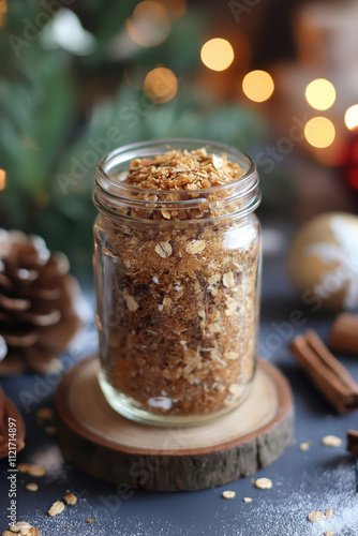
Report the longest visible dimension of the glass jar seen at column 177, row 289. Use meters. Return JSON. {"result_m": 0.135}
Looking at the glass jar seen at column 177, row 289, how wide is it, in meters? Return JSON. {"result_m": 0.076}
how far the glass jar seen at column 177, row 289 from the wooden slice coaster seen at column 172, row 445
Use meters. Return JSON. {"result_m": 0.079}
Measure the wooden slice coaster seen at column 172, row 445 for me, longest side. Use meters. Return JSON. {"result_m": 0.113}
